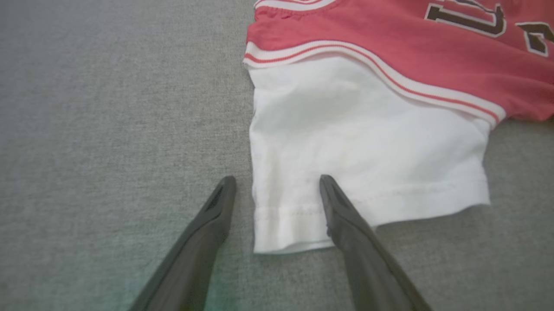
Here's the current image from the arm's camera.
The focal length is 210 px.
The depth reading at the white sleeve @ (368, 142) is 11 cm.
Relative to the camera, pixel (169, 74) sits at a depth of 12 cm.
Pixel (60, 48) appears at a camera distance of 13 cm.
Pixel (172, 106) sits 11 cm from the camera.
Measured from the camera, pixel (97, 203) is 8 cm away.
